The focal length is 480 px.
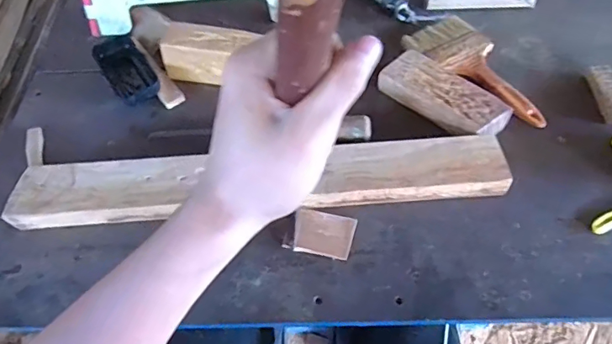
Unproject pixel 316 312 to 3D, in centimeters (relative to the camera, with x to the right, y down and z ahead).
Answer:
(0.9, 12.1, 41.3)

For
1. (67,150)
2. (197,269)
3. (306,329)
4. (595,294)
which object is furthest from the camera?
(306,329)

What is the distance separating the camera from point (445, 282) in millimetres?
425

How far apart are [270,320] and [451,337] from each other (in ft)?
0.889

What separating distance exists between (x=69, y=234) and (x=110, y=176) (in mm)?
68

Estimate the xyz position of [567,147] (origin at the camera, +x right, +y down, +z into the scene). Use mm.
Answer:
(275, -26, 510)

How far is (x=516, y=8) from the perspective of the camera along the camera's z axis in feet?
2.104

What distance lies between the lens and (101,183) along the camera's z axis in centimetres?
46.7

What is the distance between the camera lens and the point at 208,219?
0.255 m

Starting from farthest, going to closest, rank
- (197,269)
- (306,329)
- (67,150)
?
(306,329), (67,150), (197,269)

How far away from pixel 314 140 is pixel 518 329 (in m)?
1.100

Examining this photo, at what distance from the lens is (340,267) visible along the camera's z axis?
1.422 ft

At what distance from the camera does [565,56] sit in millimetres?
583

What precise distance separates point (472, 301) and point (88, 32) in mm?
562

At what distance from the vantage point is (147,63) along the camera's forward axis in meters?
0.557

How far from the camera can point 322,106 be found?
22.4cm

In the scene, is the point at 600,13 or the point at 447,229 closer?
the point at 447,229

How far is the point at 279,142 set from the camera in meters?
0.228

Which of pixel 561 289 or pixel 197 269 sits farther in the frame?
pixel 561 289

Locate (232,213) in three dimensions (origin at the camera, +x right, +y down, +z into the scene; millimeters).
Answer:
(-39, 22, 253)

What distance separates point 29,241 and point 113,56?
0.822ft

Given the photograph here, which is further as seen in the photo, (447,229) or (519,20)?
(519,20)

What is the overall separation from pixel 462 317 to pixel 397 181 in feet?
0.435
